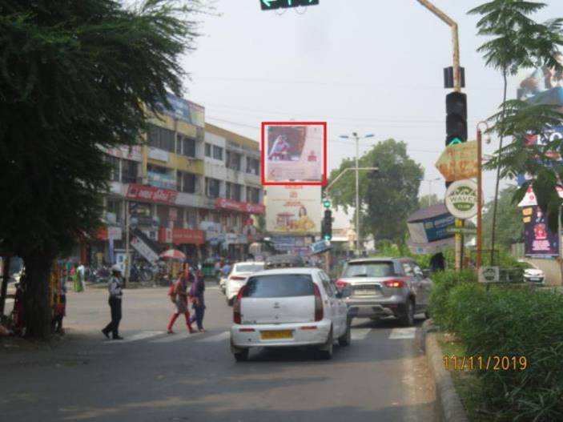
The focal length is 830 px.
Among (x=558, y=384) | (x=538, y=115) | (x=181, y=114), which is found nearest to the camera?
(x=558, y=384)

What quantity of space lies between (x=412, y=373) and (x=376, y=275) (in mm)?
8433

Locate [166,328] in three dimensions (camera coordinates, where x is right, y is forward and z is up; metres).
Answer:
(-3.08, 22.45, -3.17)

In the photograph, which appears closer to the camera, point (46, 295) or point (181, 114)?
point (46, 295)

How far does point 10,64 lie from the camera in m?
13.4

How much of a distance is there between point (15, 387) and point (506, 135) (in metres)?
7.37

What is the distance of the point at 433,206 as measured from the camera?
80.1ft

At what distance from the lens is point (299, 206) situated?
59.6m

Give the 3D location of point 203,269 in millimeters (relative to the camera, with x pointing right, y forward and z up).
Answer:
(-5690, 61096, -4282)

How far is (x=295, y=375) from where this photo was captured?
1224 centimetres

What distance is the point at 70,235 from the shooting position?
1752cm

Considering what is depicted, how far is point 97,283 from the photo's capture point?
50.4m

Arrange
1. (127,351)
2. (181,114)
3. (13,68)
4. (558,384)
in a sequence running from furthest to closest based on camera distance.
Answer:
(181,114)
(127,351)
(13,68)
(558,384)

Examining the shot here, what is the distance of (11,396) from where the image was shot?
423 inches

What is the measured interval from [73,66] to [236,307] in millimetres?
4769

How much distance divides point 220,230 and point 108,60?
59951 mm

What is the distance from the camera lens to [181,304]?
67.8ft

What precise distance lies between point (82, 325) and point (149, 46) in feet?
34.5

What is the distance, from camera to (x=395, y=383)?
452 inches

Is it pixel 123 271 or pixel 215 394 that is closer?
pixel 215 394

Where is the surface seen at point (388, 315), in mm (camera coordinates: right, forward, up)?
(2657, 20655, -2578)

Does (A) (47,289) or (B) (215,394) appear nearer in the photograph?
(B) (215,394)

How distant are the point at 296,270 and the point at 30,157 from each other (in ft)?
17.4
